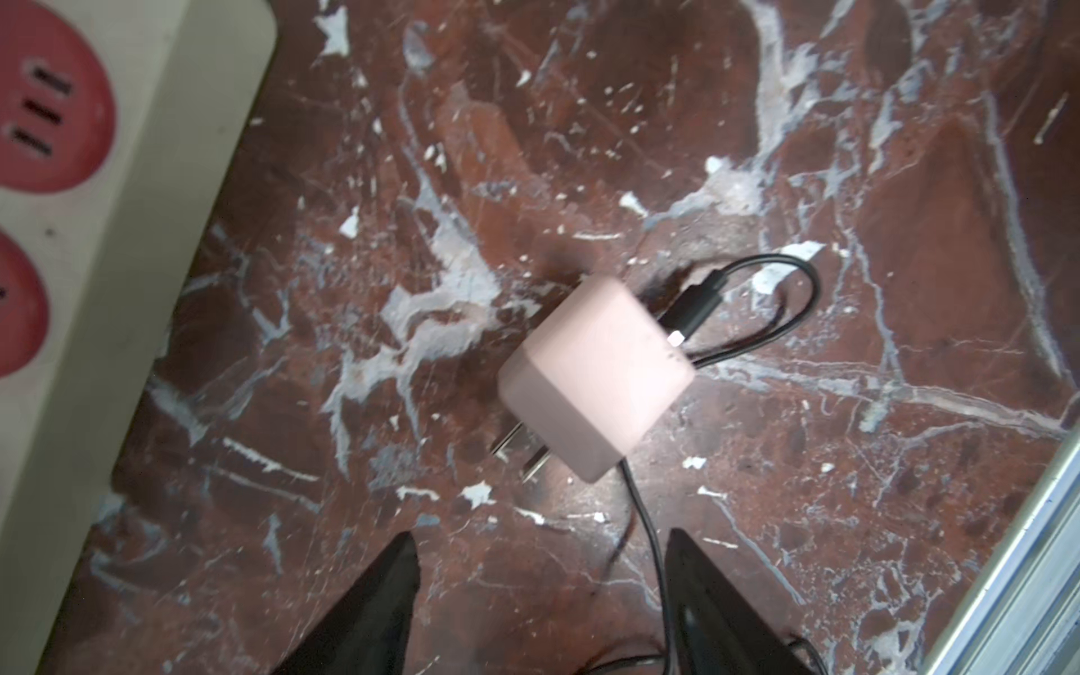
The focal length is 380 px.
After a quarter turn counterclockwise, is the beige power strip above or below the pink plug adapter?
Below
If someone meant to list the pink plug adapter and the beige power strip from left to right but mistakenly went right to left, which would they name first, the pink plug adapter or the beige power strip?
The pink plug adapter
